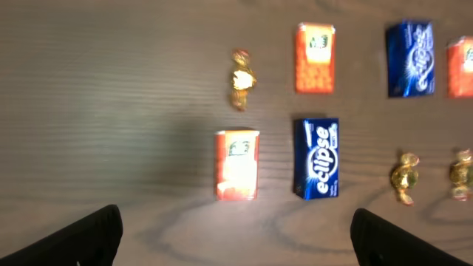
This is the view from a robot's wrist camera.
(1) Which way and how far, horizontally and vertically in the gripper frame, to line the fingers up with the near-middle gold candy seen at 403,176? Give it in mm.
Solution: 185 millimetres to the right and 88 millimetres down
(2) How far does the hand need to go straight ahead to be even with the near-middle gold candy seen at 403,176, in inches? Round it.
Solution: 6 inches
